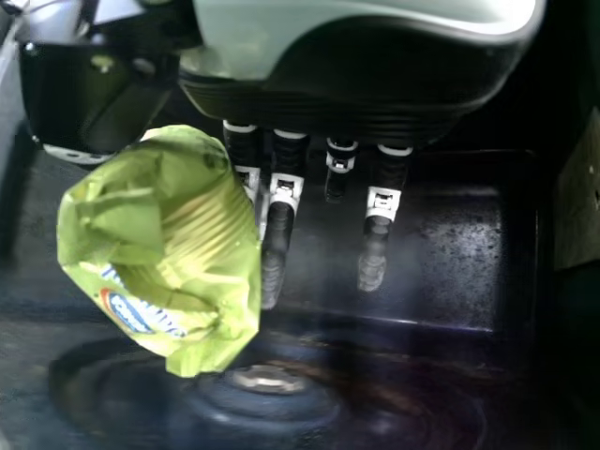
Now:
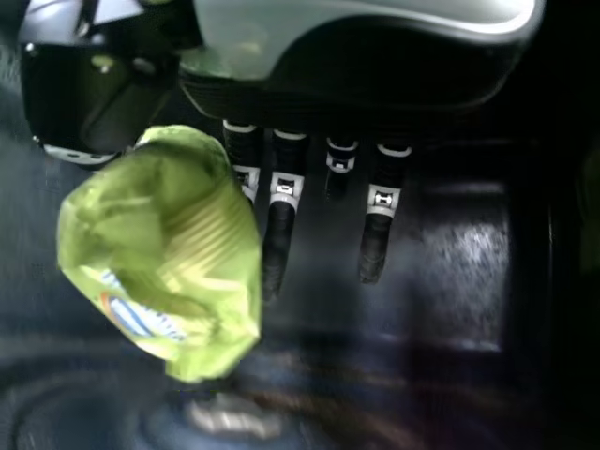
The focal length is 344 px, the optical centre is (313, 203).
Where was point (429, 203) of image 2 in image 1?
[432, 204]
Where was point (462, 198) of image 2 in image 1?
[461, 199]
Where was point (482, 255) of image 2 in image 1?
[478, 250]
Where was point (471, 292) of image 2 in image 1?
[467, 282]
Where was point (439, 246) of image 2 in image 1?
[439, 241]
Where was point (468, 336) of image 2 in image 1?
[463, 319]
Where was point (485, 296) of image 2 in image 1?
[479, 286]
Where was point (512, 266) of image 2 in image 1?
[504, 260]
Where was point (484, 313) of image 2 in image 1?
[478, 300]
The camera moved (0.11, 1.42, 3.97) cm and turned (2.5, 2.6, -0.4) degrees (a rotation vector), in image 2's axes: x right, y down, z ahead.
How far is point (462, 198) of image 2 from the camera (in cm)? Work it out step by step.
Match in image 1: (461, 199)
Lens distortion: too large to triangulate
Estimated depth: about 25.8 cm
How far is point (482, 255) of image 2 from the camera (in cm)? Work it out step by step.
Match in image 1: (478, 250)
Lens distortion: too large to triangulate
Estimated depth: about 24.1 cm
